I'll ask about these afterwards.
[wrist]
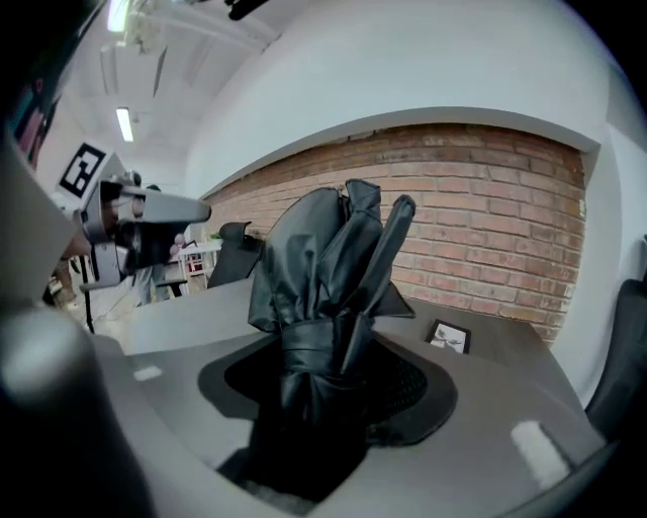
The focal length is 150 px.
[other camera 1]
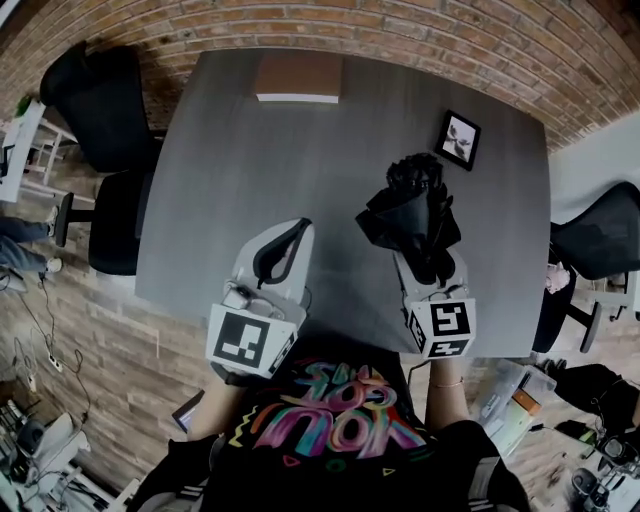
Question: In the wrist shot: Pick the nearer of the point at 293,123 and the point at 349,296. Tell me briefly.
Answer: The closer one is the point at 349,296.

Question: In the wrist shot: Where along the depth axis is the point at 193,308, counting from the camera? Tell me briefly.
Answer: The point at 193,308 sits about 387 mm away.

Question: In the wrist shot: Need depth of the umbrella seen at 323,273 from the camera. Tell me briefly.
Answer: It's roughly 86 mm from the lens.

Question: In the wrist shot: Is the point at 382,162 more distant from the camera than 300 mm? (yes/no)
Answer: yes

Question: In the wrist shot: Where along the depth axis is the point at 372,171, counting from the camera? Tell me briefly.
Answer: About 560 mm.

